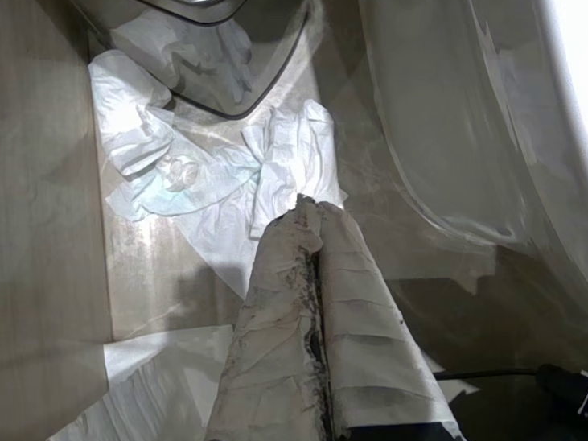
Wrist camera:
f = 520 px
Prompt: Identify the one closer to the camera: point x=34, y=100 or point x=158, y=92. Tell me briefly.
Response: Should be point x=34, y=100.

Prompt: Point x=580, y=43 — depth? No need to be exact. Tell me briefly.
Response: Estimated at 205 mm.

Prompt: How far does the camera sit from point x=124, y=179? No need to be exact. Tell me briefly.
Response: Somewhere near 594 mm.

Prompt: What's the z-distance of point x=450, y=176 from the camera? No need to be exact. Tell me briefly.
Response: Around 599 mm.

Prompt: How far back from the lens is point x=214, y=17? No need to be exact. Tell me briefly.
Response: Roughly 346 mm from the viewpoint.

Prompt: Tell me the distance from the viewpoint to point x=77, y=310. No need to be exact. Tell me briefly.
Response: It's 499 mm away.

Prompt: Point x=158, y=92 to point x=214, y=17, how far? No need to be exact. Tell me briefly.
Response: Around 263 mm.

